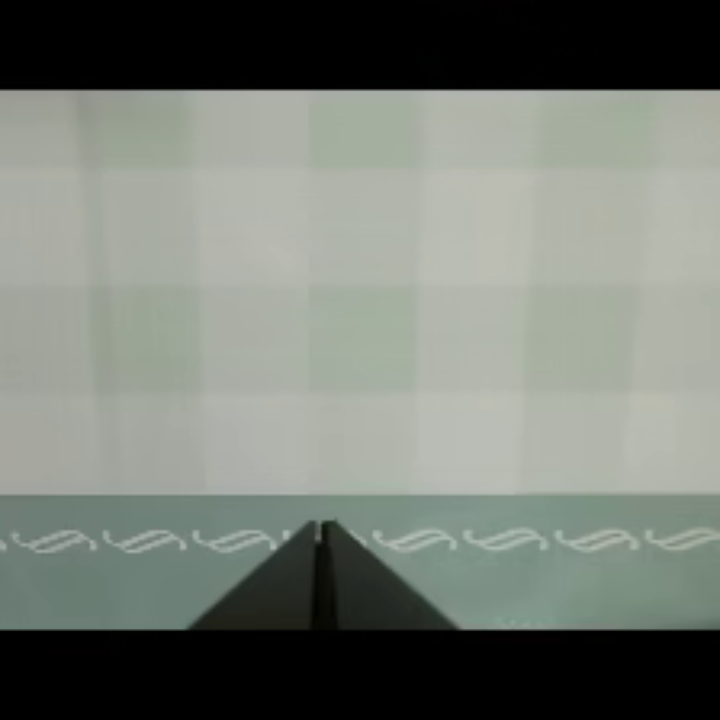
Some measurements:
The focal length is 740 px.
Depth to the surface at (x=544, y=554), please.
About 0.304 m
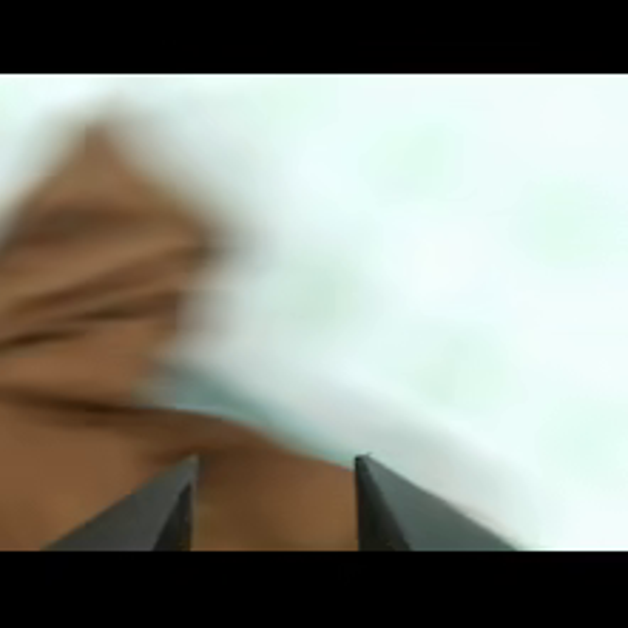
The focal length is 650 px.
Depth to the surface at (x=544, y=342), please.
About 0.299 m
